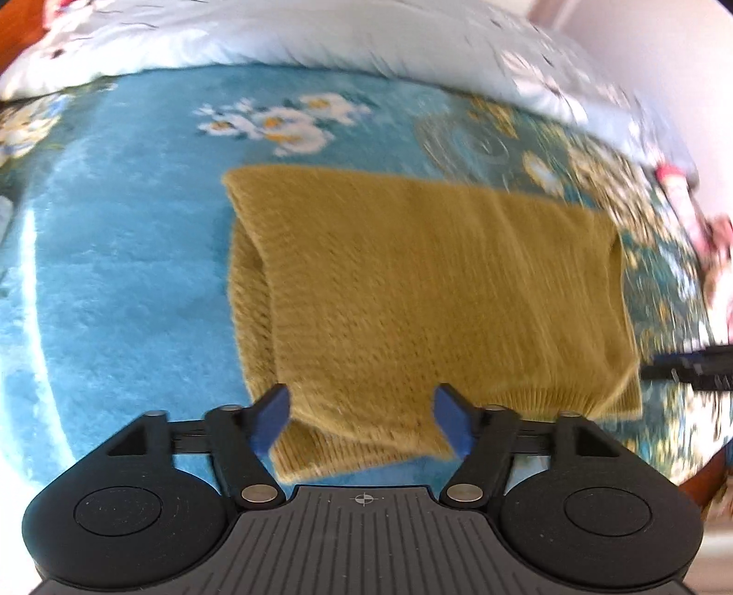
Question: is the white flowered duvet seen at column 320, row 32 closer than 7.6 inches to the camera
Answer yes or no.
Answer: No

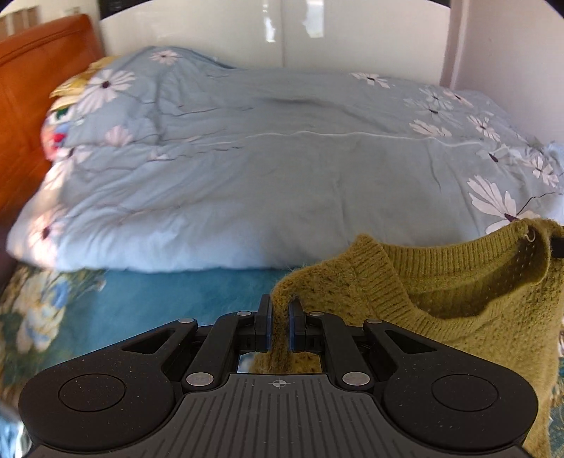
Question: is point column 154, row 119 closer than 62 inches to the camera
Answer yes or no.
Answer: Yes

